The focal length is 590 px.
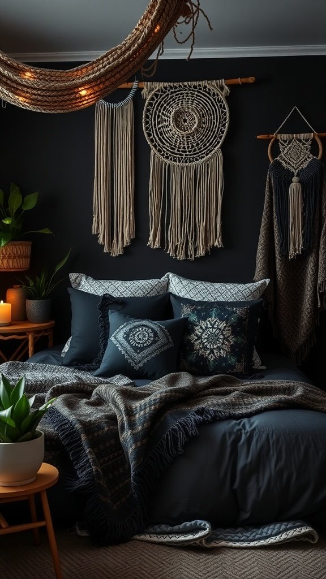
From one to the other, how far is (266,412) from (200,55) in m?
2.66

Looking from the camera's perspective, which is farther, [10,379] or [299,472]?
[10,379]

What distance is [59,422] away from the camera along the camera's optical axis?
2438mm

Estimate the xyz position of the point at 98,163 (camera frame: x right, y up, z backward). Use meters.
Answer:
(-0.47, 0.91, -4.24)

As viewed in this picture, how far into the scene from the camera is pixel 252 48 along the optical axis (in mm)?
4043

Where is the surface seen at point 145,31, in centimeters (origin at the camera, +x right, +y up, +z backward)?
(-5, 74, -168)

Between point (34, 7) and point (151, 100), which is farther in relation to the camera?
point (151, 100)

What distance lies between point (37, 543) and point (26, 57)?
3289 mm

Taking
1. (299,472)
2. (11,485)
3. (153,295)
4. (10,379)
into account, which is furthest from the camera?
(153,295)

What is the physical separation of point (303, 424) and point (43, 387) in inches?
48.1

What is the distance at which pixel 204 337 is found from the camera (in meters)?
3.38

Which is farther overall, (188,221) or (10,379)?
(188,221)

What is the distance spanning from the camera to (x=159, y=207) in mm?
4199

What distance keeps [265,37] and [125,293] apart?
1.93 meters

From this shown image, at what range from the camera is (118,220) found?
167 inches

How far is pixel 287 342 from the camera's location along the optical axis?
400 centimetres

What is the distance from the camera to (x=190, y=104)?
4.11m

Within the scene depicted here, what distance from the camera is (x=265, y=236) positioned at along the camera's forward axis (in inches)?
157

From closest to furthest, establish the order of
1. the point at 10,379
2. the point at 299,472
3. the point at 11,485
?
the point at 11,485
the point at 299,472
the point at 10,379

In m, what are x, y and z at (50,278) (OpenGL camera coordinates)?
(-0.83, 0.08, -4.32)

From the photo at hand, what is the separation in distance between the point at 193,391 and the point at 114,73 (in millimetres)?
1492

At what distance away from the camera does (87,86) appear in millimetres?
1844

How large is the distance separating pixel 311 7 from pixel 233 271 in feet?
5.68
